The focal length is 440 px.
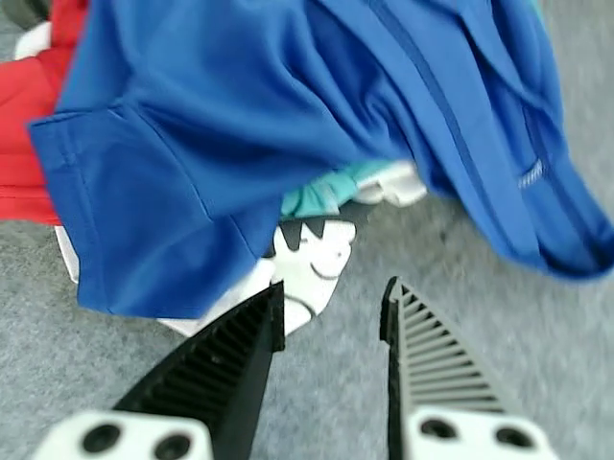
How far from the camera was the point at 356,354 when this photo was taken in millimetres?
227

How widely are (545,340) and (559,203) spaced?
0.075m

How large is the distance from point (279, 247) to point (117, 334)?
95mm

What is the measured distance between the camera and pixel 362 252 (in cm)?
23.4

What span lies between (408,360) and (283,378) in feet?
0.463

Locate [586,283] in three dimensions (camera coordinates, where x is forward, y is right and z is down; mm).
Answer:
(241, 158, 31)

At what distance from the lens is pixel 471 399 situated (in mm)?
82

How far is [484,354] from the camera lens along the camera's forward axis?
233 mm

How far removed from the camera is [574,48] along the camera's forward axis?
0.850 feet

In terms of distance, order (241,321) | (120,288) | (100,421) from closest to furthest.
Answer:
1. (100,421)
2. (241,321)
3. (120,288)

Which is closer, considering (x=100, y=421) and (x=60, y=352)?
(x=100, y=421)

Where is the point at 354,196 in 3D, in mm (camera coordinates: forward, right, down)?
(213, 27, -15)

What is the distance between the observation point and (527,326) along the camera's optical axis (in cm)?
23.6

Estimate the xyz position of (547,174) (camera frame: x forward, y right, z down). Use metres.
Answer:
(0.241, 0.136, -0.029)

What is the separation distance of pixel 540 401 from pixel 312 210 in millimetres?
161

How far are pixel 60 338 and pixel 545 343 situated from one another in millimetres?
254

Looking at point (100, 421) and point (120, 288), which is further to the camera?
point (120, 288)

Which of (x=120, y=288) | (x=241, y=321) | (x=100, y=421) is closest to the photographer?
(x=100, y=421)

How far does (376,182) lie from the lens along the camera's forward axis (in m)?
0.213

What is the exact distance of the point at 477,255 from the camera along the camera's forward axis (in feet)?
0.785

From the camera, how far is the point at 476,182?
0.218 meters

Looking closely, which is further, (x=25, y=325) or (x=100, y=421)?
(x=25, y=325)

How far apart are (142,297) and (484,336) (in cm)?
17.5
